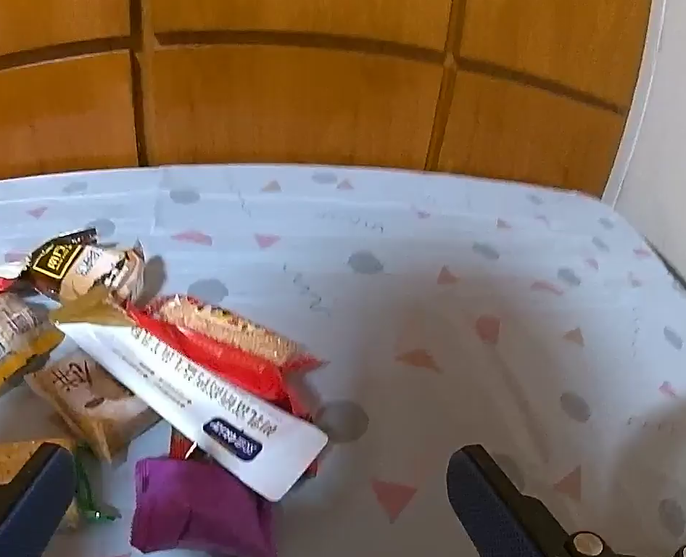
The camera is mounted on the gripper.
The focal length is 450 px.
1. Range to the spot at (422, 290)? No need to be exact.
approximately 36 cm
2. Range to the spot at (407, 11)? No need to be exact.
approximately 47 cm
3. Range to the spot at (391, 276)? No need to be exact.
approximately 37 cm
